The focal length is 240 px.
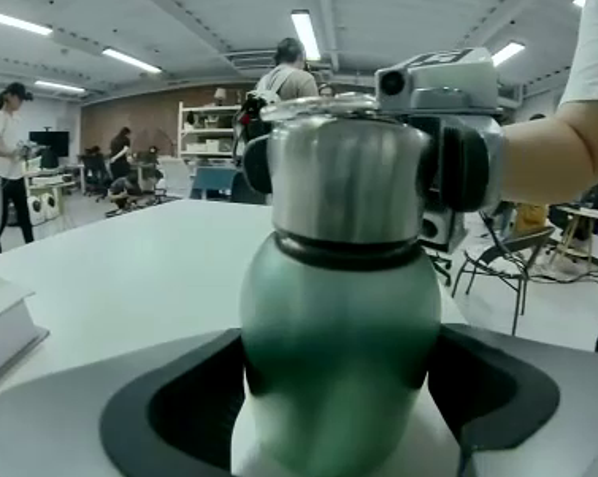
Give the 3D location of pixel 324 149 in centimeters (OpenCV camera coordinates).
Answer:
(0.7, -2.6, 6.6)

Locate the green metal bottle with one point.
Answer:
[341, 319]

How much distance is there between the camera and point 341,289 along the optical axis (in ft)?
0.244

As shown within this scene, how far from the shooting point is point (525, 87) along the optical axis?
2869 millimetres

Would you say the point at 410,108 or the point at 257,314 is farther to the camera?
the point at 410,108

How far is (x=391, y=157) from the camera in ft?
0.208

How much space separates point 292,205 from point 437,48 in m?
4.420

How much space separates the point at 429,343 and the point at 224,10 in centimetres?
391.5

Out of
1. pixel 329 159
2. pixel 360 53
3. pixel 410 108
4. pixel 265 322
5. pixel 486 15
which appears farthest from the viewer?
pixel 360 53

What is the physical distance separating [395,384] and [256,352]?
0.057 m

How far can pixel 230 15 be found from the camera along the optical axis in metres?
2.448

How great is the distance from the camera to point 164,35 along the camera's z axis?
2.836m

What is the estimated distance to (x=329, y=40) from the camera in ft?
8.872

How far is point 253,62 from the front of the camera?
12.139 feet

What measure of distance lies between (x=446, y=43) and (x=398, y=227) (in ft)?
13.964

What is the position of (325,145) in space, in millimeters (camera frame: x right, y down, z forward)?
(7, -27, 65)

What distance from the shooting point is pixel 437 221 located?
14.4 centimetres

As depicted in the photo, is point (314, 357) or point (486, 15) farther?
point (486, 15)
